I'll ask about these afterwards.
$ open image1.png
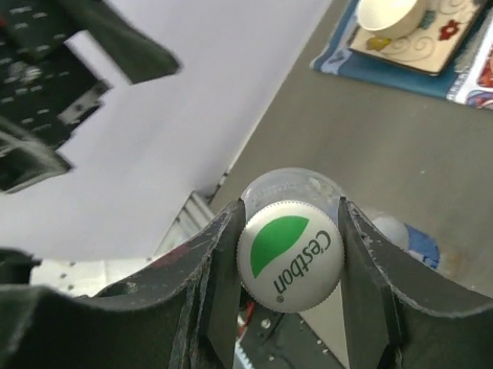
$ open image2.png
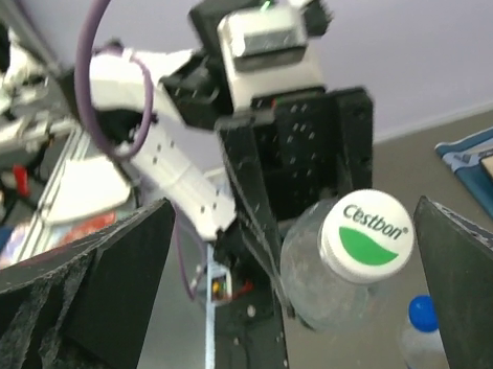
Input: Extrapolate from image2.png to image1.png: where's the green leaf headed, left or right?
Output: Left
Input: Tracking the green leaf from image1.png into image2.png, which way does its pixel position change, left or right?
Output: Right
